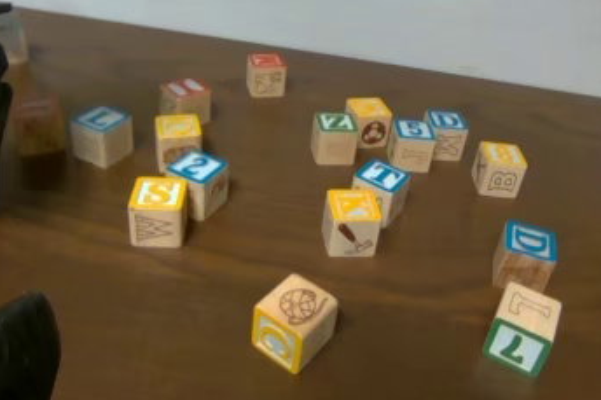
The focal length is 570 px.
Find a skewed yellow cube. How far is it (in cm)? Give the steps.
Location: (296, 310)
Edge pixels: (267, 356), (319, 287)
Size in pixels = sqrt((319 - 267)^2 + (356 - 287)^2) = 86 px
Real size: about 4.2 cm
Distance = focal length * real size / size in pixels = 570 * 4.2 / 86 = 27.8 cm
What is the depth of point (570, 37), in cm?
59.4
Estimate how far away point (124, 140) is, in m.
0.402
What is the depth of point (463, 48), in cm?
60.9
